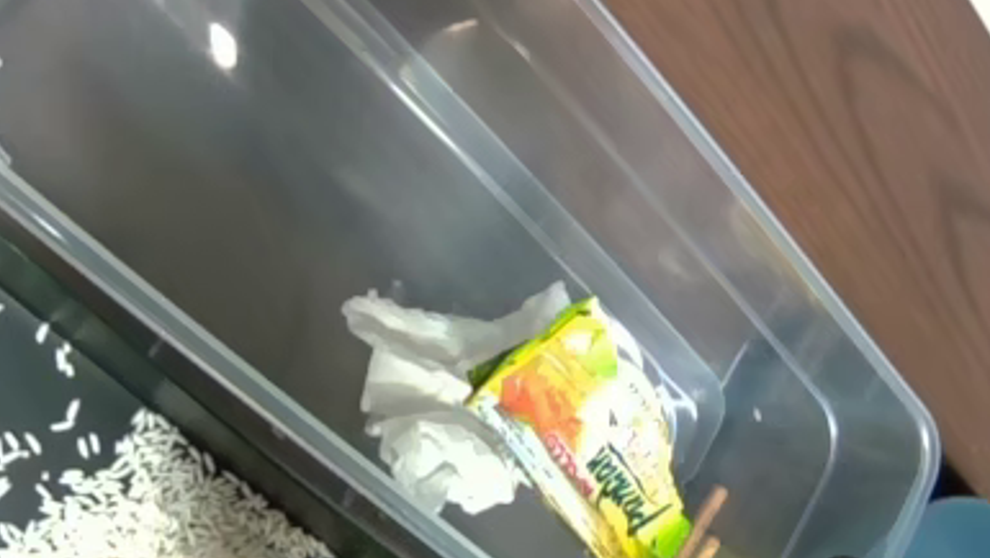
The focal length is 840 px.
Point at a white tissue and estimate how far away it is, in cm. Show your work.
Location: (448, 466)
Opposite edges: (457, 317), (467, 510)
Size in pixels = sqrt((467 - 457)^2 + (510 - 317)^2) = 193 px
True size ≈ 6.4 cm
Distance from the camera = focal length * true size / size in pixels = 840 * 6.4 / 193 = 27.9 cm
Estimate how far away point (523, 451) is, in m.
0.275
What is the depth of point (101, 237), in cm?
25.4
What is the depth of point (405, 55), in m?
0.295
